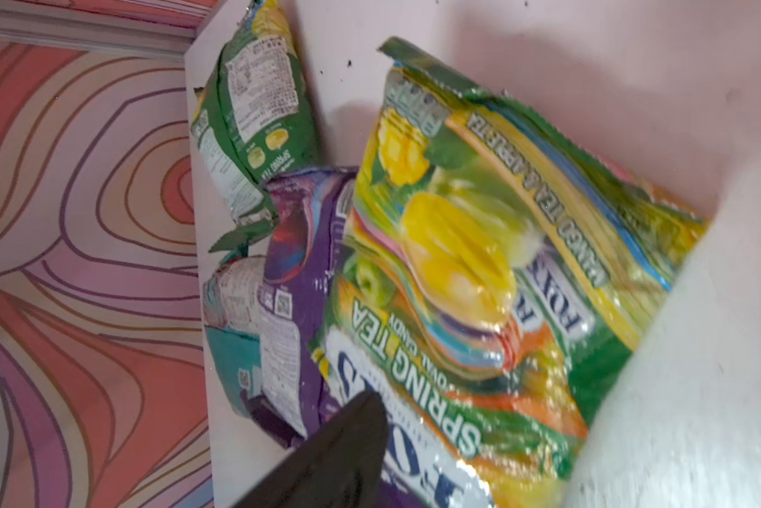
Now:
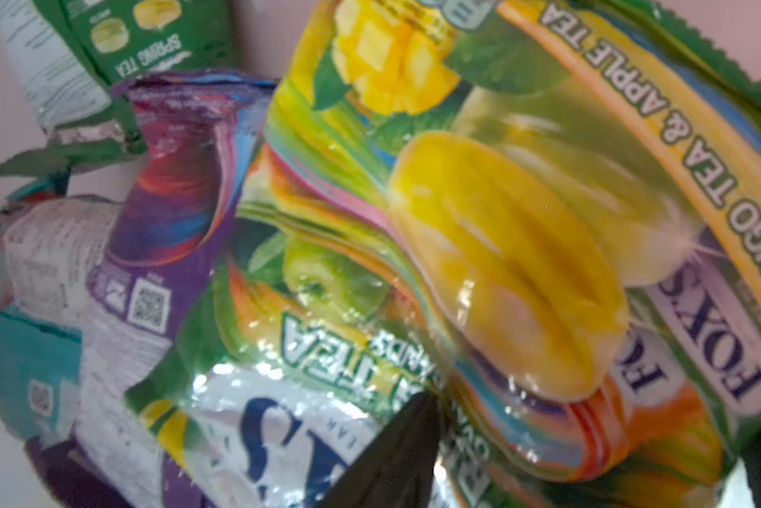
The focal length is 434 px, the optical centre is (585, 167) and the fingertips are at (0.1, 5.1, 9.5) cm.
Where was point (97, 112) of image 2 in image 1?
[257, 204]
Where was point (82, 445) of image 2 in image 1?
[265, 393]
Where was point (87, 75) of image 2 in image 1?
[249, 182]
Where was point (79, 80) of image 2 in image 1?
[246, 187]
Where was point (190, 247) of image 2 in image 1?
[297, 269]
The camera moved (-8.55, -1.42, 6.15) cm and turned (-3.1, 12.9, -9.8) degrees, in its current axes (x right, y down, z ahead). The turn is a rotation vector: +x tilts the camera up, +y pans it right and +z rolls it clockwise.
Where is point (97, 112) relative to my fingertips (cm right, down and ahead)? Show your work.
Match in image 1: (257, 204)
Lens distortion: small, but non-square pixels can throw off triangulation
Depth by eye ≈ 19.0 cm
Right of the camera = (x - centre x) * depth / focal length = (97 - 585) * 19.0 / 434 = -21.4 cm
Down from the camera = (y - centre y) * depth / focal length = (112 - 167) * 19.0 / 434 = -2.4 cm
From the fingertips = (right, down, depth) - fingertips = (-21.4, -2.4, 19.0) - (0.1, 5.1, 9.5) = (-21.5, -7.5, 9.5) cm
Between the fingers? no
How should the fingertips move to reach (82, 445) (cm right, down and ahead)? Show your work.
Match in image 1: (265, 393)
Lens distortion: small, but non-square pixels can throw off triangulation
Depth by eye ≈ 14.4 cm
Right of the camera ≈ -16.7 cm
Down from the camera ≈ 8.6 cm
From the fingertips = (right, down, depth) - fingertips = (-16.7, 8.6, 14.4) - (0.1, 5.1, 9.5) = (-16.8, 3.5, 4.9) cm
Between the fingers? no
